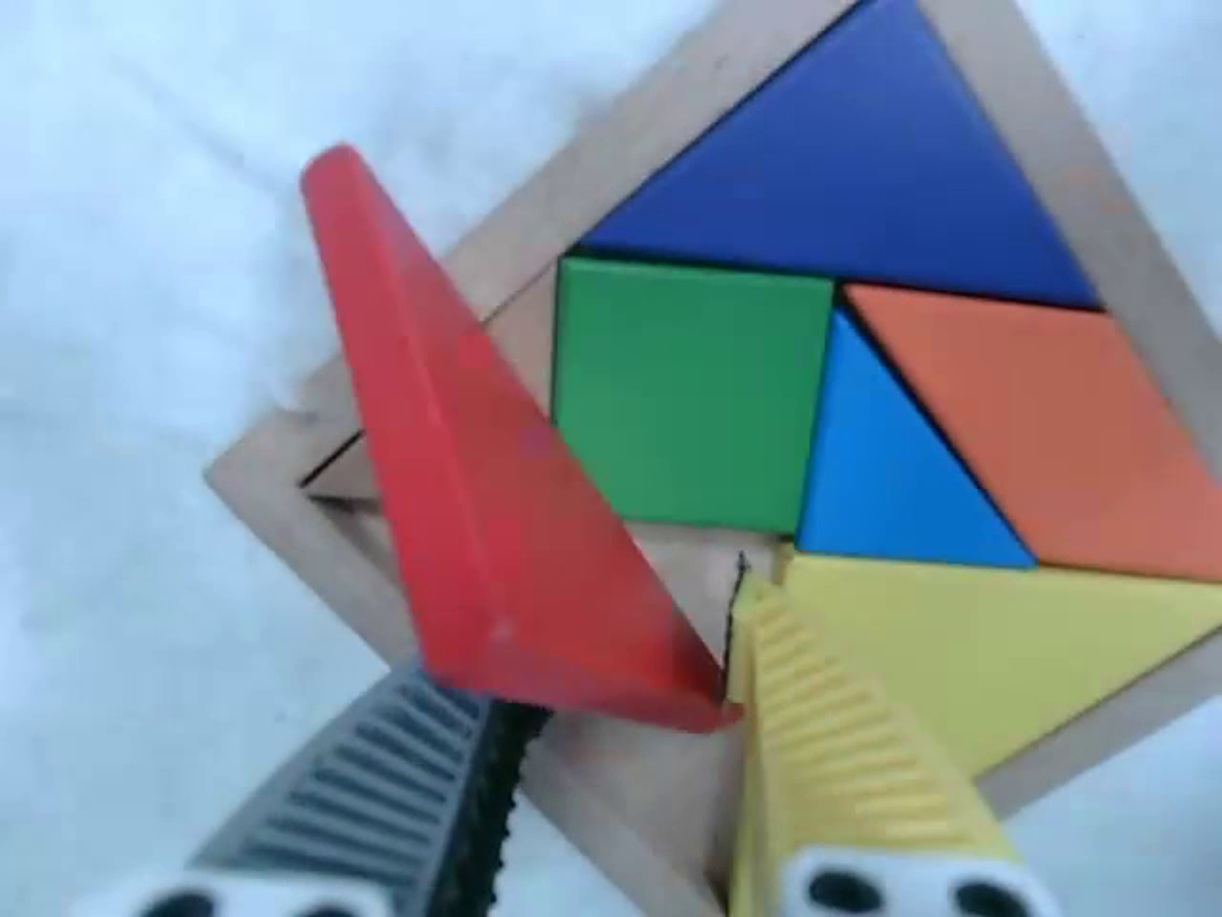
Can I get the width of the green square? About 3.5 centimetres
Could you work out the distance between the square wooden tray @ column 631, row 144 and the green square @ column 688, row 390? About 3.2 centimetres
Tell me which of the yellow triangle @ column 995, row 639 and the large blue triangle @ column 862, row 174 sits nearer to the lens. The large blue triangle
